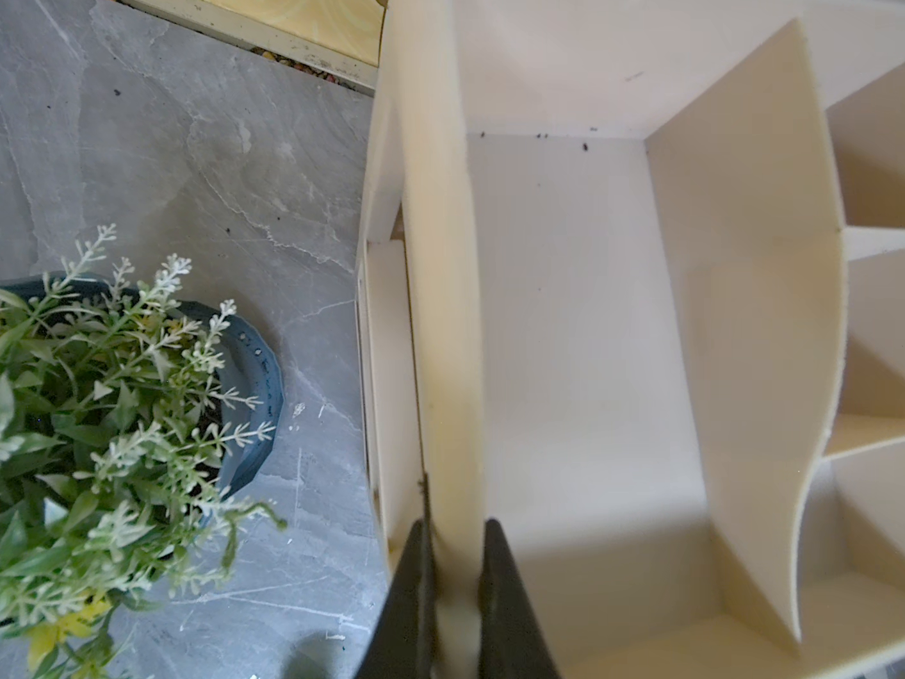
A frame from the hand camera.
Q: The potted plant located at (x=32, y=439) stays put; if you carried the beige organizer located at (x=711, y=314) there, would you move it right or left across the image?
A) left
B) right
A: A
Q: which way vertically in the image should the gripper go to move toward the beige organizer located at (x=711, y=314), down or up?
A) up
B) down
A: A
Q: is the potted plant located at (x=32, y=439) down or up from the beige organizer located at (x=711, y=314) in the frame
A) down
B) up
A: A
